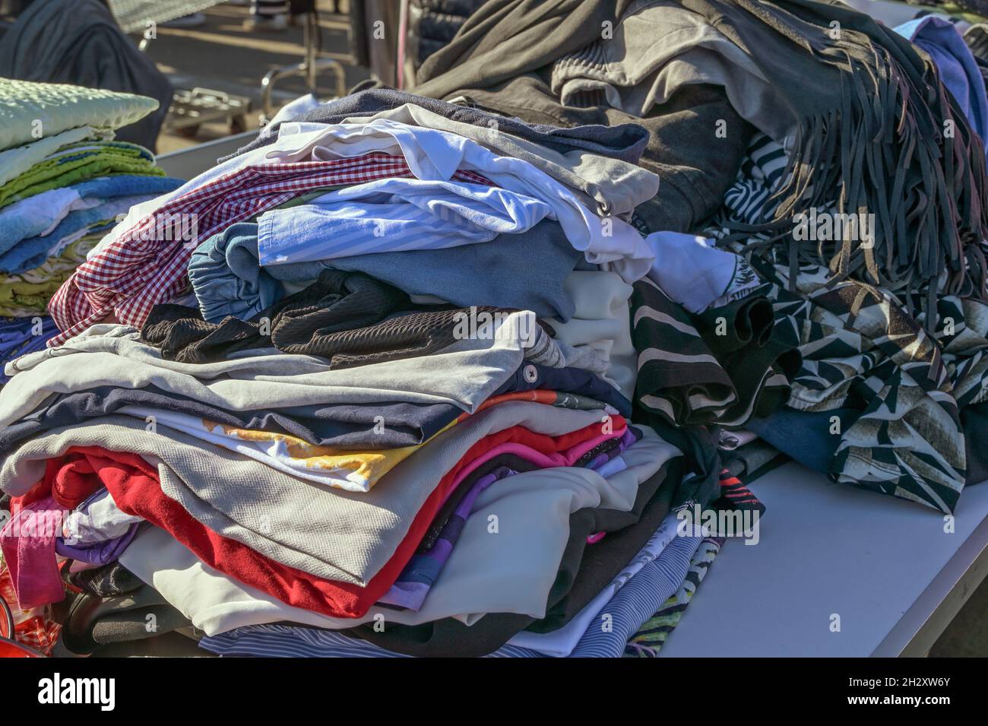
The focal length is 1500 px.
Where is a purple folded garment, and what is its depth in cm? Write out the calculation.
Pixel: (453, 530)
Edge pixels: (378, 600), (631, 426)
Apparent size = sqrt((631 - 378)**2 + (600 - 426)**2) = 307 px
Real size ~ 22.4 cm
Depth = focal length * real size / apparent size = 1500 * 22.4 / 307 = 109.4 cm
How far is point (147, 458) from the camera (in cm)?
112.9
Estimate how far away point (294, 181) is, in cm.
123.3
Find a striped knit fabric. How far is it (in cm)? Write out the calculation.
Pixel: (672, 604)
Edge pixels: (636, 657), (720, 538)
Apparent size = sqrt((720 - 636)**2 + (657 - 538)**2) = 146 px
Real size ~ 11.5 cm
Depth = focal length * real size / apparent size = 1500 * 11.5 / 146 = 118.2 cm
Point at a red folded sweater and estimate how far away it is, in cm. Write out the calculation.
Pixel: (246, 559)
Edge pixels: (29, 500), (622, 431)
Apparent size = sqrt((622 - 29)**2 + (500 - 431)**2) = 597 px
Real size ~ 44.2 cm
Depth = focal length * real size / apparent size = 1500 * 44.2 / 597 = 111.1 cm
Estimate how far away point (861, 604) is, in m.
1.202
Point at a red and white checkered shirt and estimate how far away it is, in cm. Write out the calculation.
Pixel: (204, 217)
Edge pixels: (50, 309), (480, 175)
Apparent size = sqrt((480 - 50)**2 + (309 - 175)**2) = 450 px
Real size ~ 37.3 cm
Depth = focal length * real size / apparent size = 1500 * 37.3 / 450 = 124.3 cm
